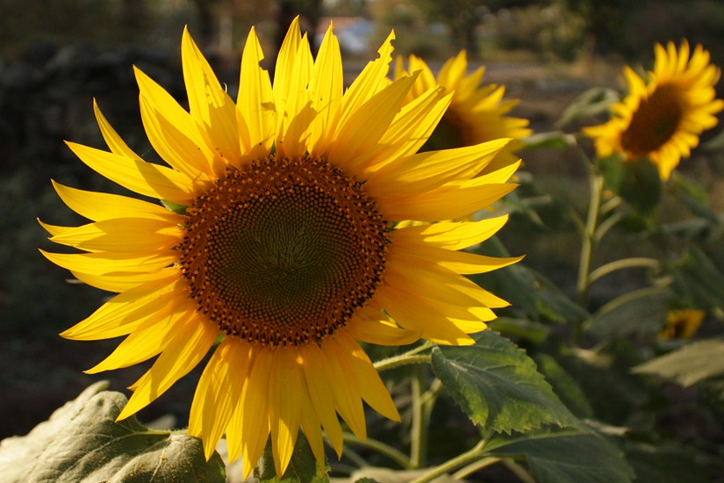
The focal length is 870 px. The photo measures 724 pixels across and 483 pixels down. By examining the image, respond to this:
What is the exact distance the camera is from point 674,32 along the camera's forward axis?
17375mm

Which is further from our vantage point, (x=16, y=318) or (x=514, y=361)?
(x=16, y=318)

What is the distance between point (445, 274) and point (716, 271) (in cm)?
190

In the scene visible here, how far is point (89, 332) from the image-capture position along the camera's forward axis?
4.25 feet

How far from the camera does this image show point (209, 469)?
1.34 meters

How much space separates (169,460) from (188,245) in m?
0.34

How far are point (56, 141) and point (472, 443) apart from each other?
8.03 metres

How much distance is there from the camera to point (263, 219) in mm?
1364

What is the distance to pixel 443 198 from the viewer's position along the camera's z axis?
134 centimetres

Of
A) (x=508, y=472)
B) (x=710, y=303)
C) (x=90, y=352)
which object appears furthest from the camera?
(x=90, y=352)

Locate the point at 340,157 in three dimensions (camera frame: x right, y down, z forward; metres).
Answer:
(-0.03, -0.13, 1.36)

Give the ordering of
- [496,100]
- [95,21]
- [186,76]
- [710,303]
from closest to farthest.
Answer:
[186,76] → [496,100] → [710,303] → [95,21]

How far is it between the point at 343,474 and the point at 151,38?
12.6 meters

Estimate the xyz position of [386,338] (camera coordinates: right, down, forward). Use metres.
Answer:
(0.04, 0.15, 1.36)

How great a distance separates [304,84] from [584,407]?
3.75 ft

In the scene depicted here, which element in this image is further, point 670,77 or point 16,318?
point 16,318

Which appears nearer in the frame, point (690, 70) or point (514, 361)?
point (514, 361)

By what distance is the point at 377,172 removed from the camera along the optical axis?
136 centimetres

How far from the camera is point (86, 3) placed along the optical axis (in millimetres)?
12955

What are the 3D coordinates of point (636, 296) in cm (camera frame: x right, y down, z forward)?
(105, 21, 335)

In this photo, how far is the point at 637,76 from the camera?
3064 mm

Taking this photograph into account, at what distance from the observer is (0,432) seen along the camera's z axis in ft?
13.0

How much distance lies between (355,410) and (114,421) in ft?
1.32
